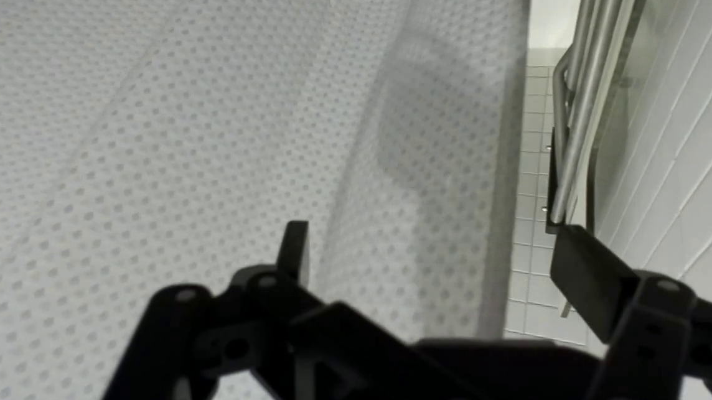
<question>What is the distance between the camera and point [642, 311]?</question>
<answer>The depth is 9.9 centimeters.</answer>
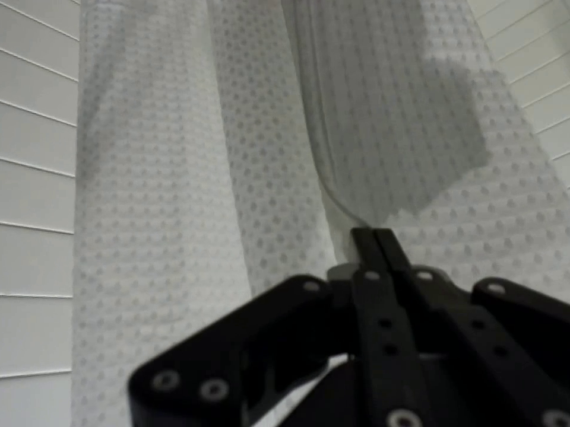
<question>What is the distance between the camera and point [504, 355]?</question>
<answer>The depth is 8.7 centimeters.</answer>
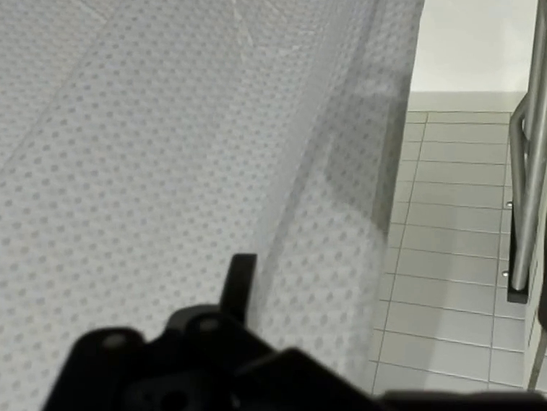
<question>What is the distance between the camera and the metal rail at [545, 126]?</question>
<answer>The depth is 72.1 centimeters.</answer>
